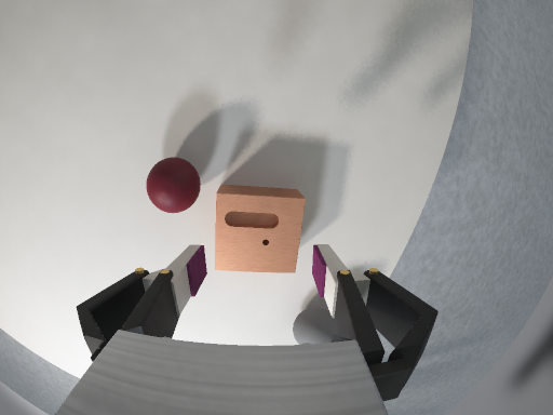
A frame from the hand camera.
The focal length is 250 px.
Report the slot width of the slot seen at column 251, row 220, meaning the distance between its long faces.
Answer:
14 mm.
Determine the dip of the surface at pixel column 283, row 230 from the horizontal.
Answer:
1°.
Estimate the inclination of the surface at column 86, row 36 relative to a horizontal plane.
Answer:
0°.
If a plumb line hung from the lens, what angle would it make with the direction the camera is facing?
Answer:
18°.
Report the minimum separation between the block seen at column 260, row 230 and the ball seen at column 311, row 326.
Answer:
69 mm.
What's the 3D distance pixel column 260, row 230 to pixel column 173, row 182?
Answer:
87 mm.
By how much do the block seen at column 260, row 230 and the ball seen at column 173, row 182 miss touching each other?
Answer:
17 mm.
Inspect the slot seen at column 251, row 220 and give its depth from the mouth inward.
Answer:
8 mm.
